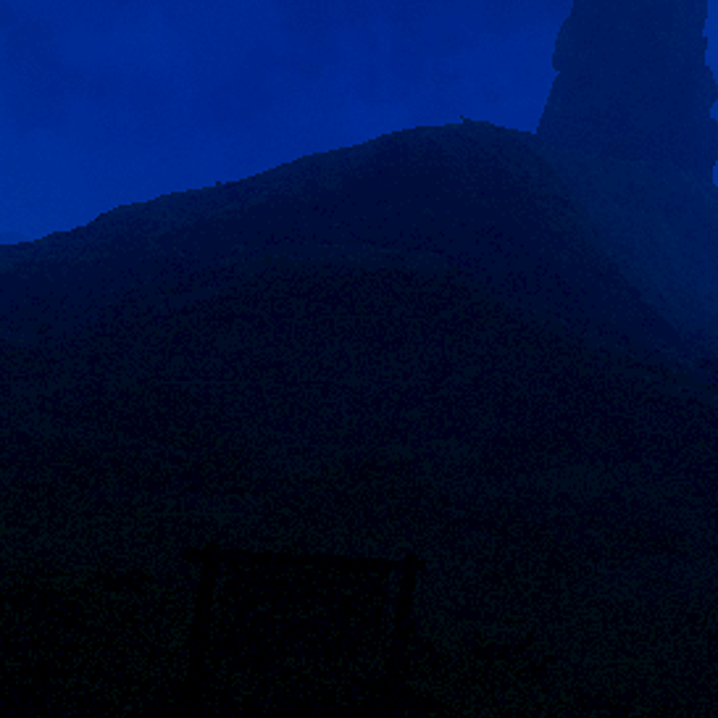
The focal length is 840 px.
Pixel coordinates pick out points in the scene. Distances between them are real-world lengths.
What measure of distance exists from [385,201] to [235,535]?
31.7 metres

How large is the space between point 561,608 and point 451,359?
614 inches

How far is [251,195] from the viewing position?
179 ft

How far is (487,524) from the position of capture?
25440 mm

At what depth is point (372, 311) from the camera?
35872 mm

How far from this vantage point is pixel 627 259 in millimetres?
65253

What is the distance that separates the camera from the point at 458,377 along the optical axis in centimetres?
3423

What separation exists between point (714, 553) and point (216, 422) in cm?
1549

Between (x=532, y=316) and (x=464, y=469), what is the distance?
1157cm

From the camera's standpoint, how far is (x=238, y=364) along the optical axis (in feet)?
108

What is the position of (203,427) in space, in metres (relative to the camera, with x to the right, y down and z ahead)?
(-5.48, 2.41, 29.25)

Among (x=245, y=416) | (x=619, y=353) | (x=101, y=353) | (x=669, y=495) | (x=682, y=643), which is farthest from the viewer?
(x=619, y=353)

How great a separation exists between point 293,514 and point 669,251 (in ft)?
181

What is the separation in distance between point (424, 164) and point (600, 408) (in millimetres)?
25480

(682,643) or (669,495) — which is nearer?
(682,643)

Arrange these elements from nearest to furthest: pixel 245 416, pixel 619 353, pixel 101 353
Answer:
pixel 245 416 < pixel 101 353 < pixel 619 353

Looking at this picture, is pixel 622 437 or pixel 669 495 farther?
pixel 622 437

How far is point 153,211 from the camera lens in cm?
5705

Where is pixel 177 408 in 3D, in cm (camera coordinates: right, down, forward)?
(-653, 179, 2970)

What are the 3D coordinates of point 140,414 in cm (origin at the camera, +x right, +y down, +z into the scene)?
(-771, 194, 2897)

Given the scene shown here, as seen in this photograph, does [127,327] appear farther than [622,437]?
Yes

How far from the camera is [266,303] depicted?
3587 centimetres

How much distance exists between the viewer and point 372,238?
157ft
